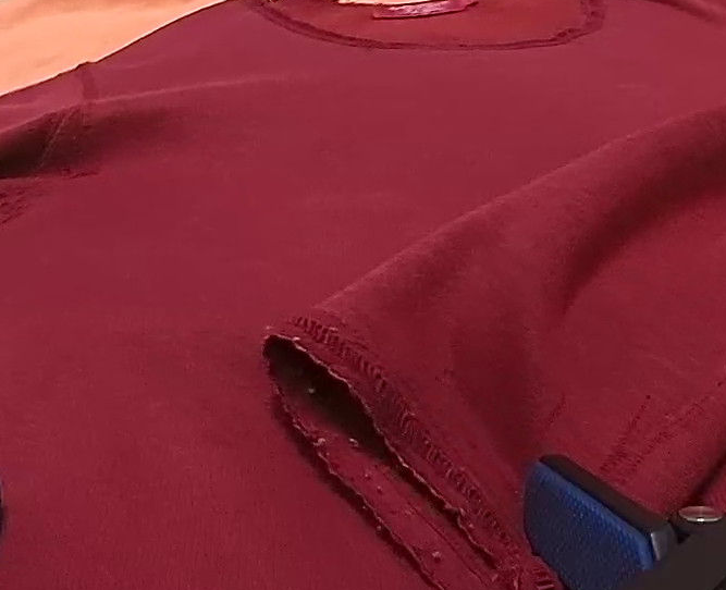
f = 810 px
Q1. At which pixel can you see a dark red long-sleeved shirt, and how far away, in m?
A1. column 363, row 179, 0.245m

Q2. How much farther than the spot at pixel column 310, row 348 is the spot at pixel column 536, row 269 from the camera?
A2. 0.029m

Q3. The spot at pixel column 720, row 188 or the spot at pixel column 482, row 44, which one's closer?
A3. The spot at pixel column 720, row 188

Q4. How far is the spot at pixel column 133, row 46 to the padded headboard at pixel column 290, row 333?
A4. The camera can't see the padded headboard from here.

